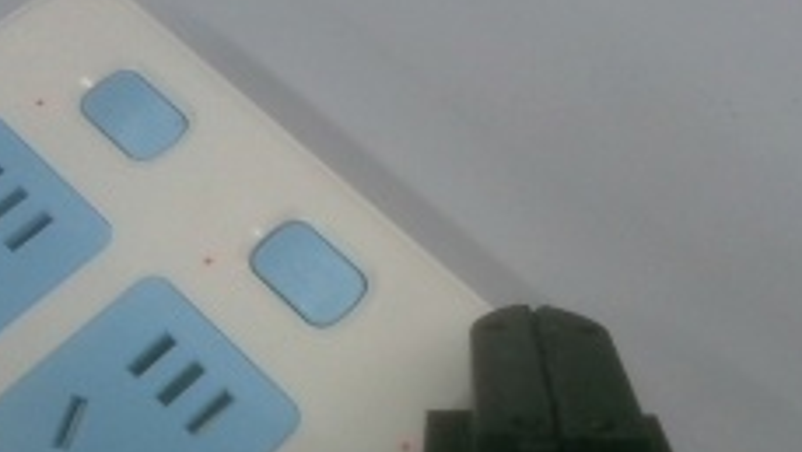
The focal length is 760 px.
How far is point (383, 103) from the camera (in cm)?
16.2
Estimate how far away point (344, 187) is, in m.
0.12
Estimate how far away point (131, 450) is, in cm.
10.6
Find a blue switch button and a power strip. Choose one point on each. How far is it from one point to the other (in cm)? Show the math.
Blue switch button: at (134, 113), depth ≈ 12.5 cm
Power strip: at (148, 320), depth ≈ 11.3 cm
Offset across the image ≈ 3.5 cm
Depth offset = 12.5 - 11.3 = 1.2 cm
Total distance = sqrt(offset across the image^2 + depth offset^2) = sqrt(3.5^2 + 1.2^2) = 3.7 cm
